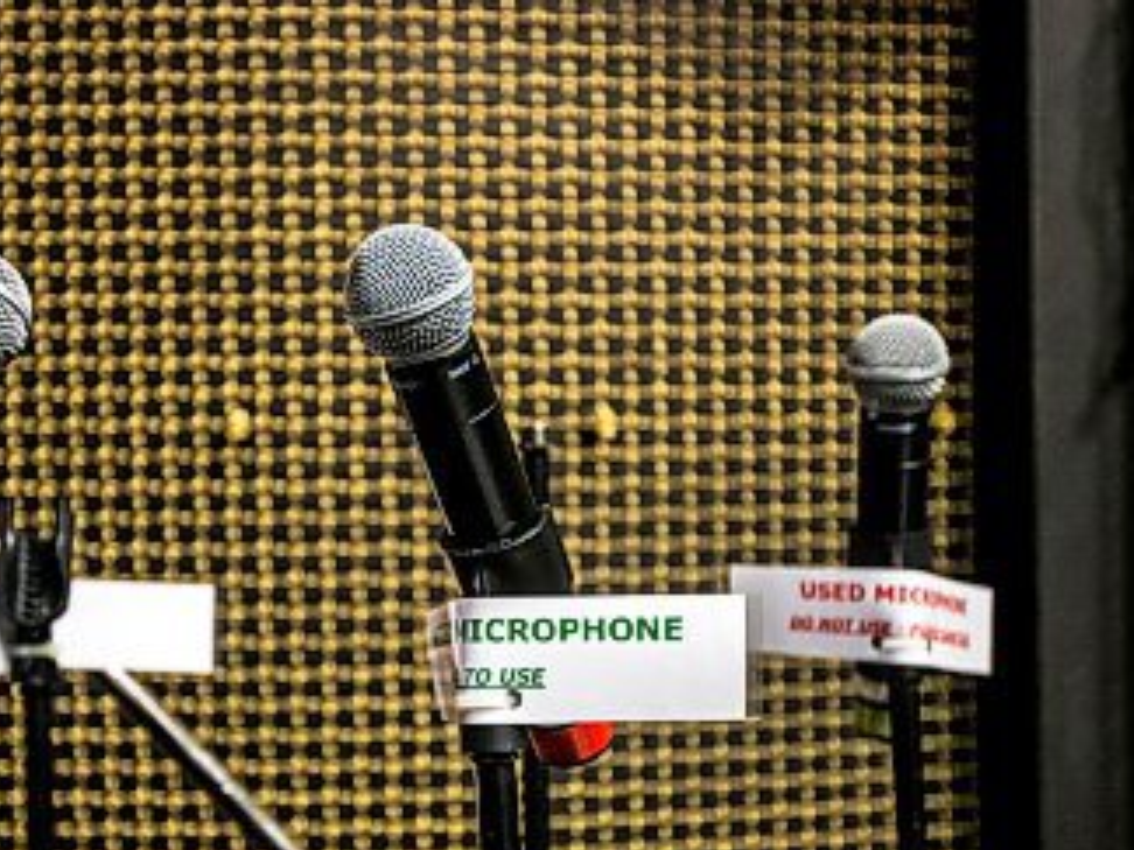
The microphone with red cap seen at (460, 435) lies at roughly 64.0 cm from the camera.
Of the spot at (677, 404) and the spot at (887, 351), the shallower in depth is the spot at (887, 351).
Of the spot at (817, 12) and the microphone clip seen at (33, 582), nearest the camera position is the microphone clip seen at (33, 582).
From the viewpoint of this photo, the white sign seen at (75, 634) is 83.9 cm away.
The range from the camera to the spot at (320, 522) is 110.0 cm.
Going straight from the white sign seen at (75, 634) to the microphone clip seen at (33, 582) covers 7.7 cm.
